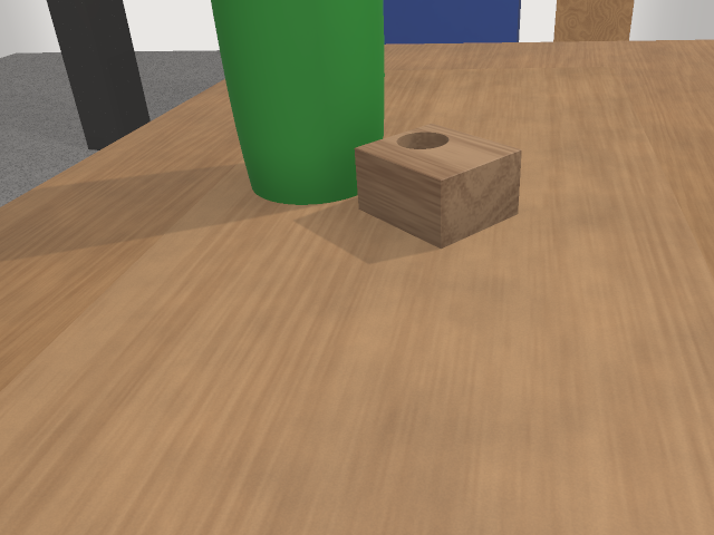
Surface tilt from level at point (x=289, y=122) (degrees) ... 87
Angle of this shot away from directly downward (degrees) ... 60
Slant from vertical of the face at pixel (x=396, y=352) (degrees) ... 90
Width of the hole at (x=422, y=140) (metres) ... 0.031
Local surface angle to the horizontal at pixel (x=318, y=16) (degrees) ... 89
